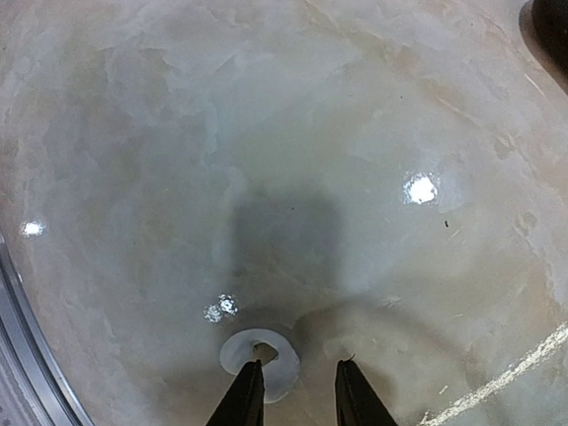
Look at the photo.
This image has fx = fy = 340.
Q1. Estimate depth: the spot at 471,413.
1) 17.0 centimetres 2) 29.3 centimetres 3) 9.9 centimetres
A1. 3) 9.9 centimetres

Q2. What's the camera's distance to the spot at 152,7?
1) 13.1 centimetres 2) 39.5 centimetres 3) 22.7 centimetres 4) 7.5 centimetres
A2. 1) 13.1 centimetres

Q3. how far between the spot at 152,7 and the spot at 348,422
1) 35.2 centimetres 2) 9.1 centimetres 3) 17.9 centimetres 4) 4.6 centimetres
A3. 3) 17.9 centimetres

